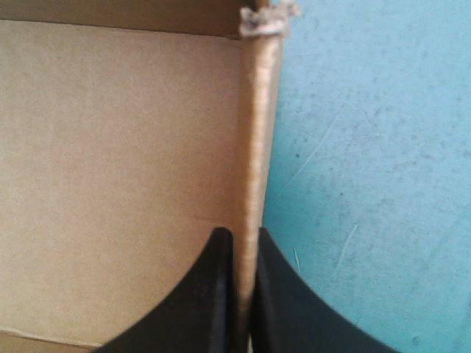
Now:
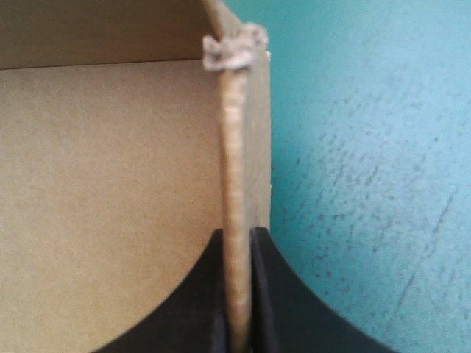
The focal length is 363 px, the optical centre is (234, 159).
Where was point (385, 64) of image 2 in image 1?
out of view
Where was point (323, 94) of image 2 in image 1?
out of view
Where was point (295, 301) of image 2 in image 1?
on the gripper
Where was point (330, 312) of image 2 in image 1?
on the gripper
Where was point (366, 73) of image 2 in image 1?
out of view
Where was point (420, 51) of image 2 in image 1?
out of view
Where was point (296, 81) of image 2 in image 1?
out of view
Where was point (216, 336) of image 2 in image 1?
on the gripper
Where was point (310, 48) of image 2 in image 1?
out of view
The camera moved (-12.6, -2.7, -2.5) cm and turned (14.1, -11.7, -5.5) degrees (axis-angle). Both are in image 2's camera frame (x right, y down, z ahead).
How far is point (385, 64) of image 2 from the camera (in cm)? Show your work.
In image 1: out of view, so can't triangulate
Depth ~ 25.7 cm
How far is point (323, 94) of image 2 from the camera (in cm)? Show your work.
In image 1: out of view, so can't triangulate
Depth ~ 26.4 cm
